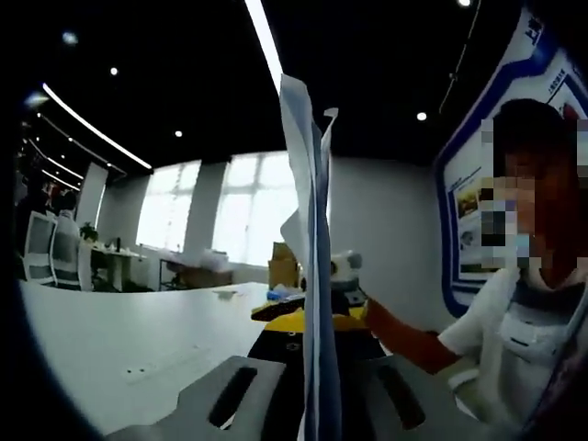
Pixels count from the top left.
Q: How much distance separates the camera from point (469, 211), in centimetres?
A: 151cm
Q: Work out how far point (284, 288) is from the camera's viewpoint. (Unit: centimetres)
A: 124cm
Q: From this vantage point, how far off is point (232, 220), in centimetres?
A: 278cm
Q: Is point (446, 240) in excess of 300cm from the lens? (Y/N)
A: N
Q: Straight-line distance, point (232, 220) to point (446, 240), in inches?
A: 119in
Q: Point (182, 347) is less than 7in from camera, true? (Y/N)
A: N
